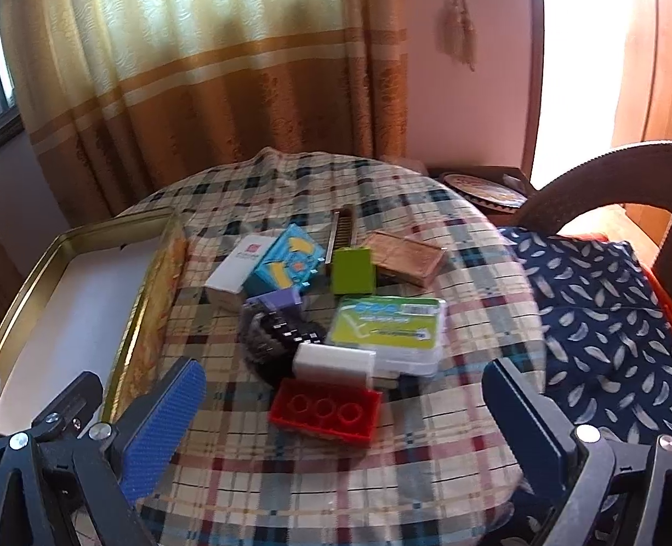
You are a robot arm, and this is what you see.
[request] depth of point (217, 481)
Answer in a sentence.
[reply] That's 17.3 centimeters.
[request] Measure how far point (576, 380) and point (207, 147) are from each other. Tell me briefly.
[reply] Close to 79.0 centimeters.
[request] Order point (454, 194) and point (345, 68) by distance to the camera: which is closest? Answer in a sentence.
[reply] That would be point (454, 194).
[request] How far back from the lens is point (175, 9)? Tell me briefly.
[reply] About 46.7 centimeters from the camera.
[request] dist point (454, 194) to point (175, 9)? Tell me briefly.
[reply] Around 65.1 centimeters, point to point.
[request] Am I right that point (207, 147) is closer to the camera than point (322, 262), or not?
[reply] no
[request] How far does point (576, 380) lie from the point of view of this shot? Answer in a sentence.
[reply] I'd say 24.4 centimeters.
